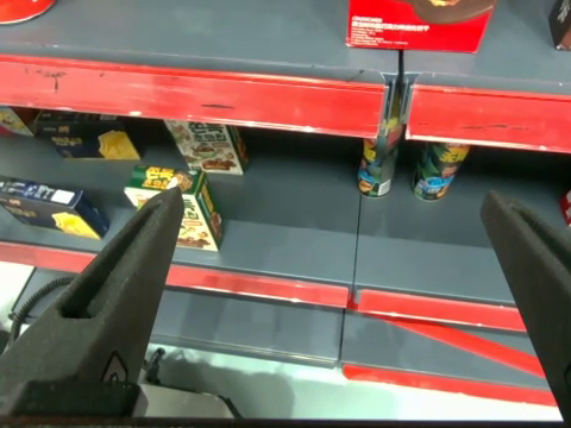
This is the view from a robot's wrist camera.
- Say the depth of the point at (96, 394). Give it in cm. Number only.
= 6.4
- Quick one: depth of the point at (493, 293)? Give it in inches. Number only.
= 22.2
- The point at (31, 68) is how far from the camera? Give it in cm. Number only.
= 30.9
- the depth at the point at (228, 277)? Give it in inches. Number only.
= 24.7
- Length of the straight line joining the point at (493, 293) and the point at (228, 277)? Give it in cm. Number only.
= 41.2
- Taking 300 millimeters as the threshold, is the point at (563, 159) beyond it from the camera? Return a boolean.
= true
